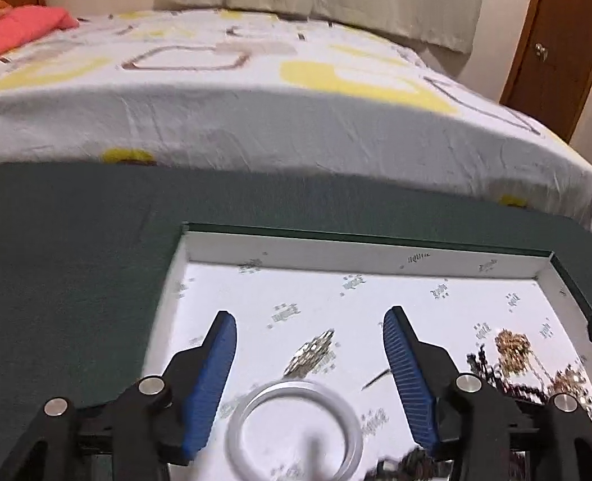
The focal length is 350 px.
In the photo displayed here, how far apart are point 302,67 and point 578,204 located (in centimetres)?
56.0

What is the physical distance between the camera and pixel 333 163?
420 mm

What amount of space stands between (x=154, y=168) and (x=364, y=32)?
1.494m

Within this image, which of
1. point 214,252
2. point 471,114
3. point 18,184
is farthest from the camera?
point 471,114

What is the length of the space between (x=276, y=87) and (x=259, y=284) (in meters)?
0.263

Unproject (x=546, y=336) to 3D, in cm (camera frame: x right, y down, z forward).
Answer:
(21.0, 8.3, 22.5)

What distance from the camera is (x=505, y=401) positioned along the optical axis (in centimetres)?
6.6

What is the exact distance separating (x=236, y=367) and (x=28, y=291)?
0.577 ft

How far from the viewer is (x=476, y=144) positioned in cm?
41.9

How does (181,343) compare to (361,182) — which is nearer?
(181,343)

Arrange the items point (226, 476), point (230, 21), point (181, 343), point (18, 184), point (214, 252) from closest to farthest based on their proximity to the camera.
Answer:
1. point (226, 476)
2. point (181, 343)
3. point (214, 252)
4. point (18, 184)
5. point (230, 21)

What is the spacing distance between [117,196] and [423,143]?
0.373 m

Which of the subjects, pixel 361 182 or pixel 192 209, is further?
pixel 361 182

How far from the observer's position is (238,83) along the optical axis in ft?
1.282

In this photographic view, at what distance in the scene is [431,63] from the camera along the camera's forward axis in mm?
1613

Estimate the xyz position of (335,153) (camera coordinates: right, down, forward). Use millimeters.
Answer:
(49, -107, 416)

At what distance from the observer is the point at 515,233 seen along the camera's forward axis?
0.371 metres

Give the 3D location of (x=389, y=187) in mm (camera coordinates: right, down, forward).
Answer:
(116, -66, 415)

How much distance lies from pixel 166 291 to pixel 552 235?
47.9cm

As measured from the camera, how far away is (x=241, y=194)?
1.172 ft

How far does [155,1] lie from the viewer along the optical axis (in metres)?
1.344

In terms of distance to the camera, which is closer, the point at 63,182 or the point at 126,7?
the point at 63,182

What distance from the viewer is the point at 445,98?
505 millimetres
